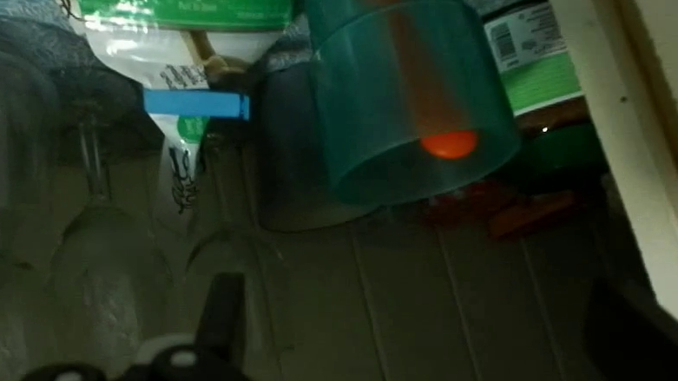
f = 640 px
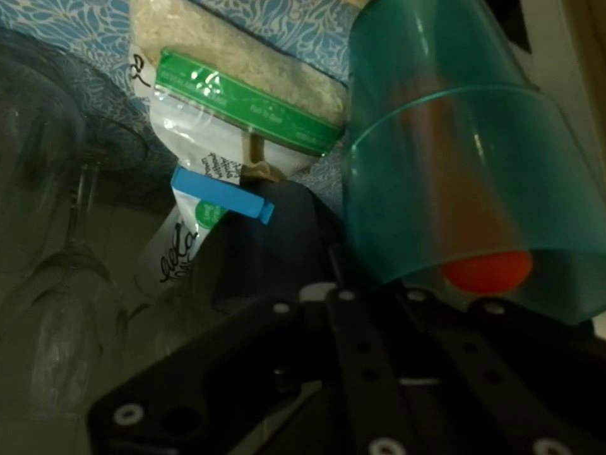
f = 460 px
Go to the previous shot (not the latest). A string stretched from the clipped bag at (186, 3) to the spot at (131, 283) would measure 17 centimetres.
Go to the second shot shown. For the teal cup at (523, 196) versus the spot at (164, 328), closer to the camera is the teal cup at (523, 196).
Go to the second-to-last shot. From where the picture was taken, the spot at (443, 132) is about 26 centimetres away.
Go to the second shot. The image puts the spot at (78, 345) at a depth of 26 centimetres.
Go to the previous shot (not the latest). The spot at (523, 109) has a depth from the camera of 42 centimetres.
